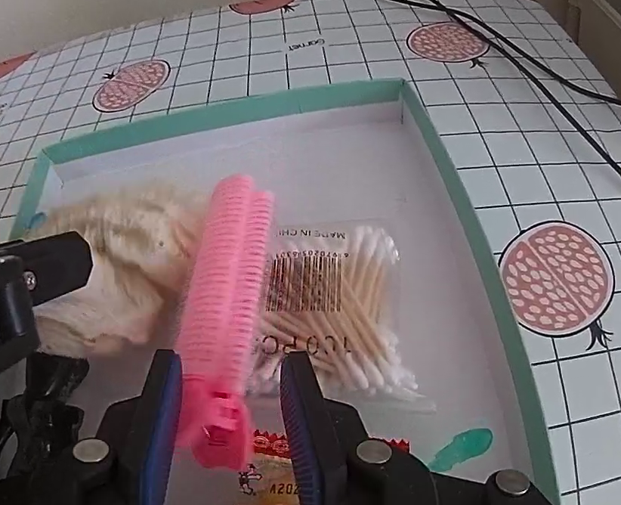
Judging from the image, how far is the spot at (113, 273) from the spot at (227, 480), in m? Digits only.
0.089
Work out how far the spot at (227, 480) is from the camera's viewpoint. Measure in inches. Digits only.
6.3
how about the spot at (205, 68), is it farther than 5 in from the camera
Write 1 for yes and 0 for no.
1
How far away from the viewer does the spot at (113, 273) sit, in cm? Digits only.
15.8
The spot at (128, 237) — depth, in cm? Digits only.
16.3
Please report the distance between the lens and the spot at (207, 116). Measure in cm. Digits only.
25.2
